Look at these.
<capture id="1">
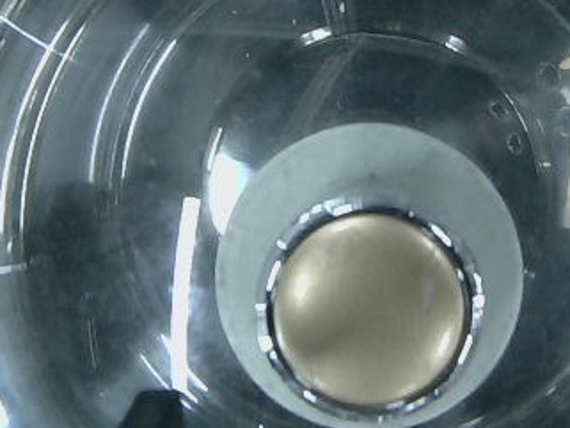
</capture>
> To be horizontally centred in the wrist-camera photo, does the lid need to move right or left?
left
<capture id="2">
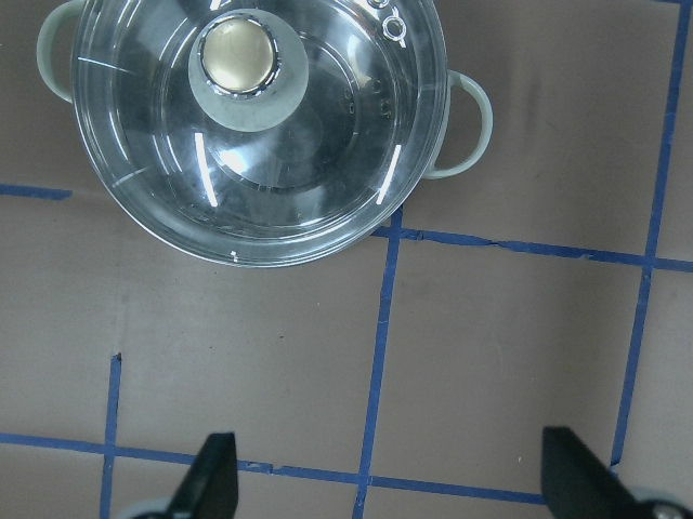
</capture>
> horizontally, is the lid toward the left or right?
left
